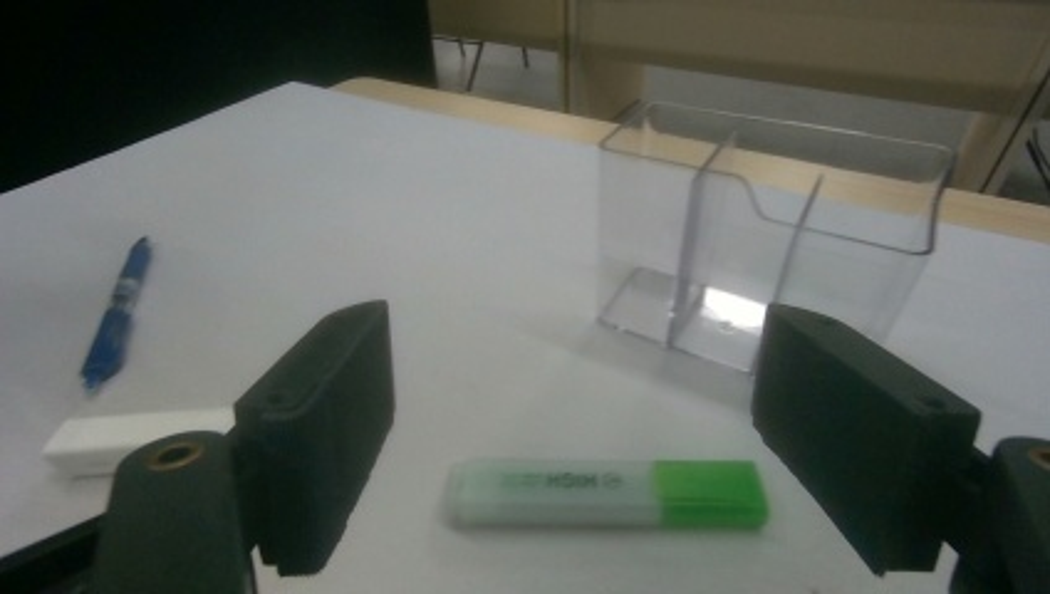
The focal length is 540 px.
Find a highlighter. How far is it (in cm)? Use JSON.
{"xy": [607, 491], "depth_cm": 20.1}
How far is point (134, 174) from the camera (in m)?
0.47
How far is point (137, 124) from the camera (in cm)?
97.7
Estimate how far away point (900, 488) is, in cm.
6.7
